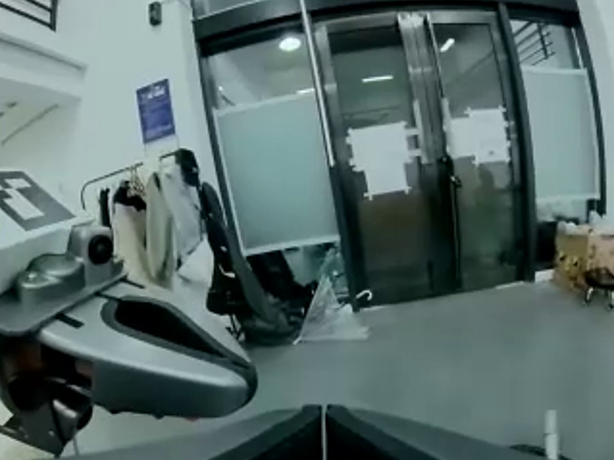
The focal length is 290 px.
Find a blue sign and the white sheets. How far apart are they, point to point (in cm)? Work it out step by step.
Blue sign: at (153, 112), depth ≈ 190.8 cm
White sheets: at (374, 153), depth ≈ 222.6 cm
Gap in the image plane ≈ 174.7 cm
Depth gap = 222.6 - 190.8 = 31.8 cm
Total distance = √(gap in the image plane² + depth gap²) = √(174.7² + 31.8²) = 177.6 cm
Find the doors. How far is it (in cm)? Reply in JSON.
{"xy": [383, 204], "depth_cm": 233.4}
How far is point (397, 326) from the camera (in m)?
2.16
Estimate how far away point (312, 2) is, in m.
1.85
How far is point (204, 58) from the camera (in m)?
2.11
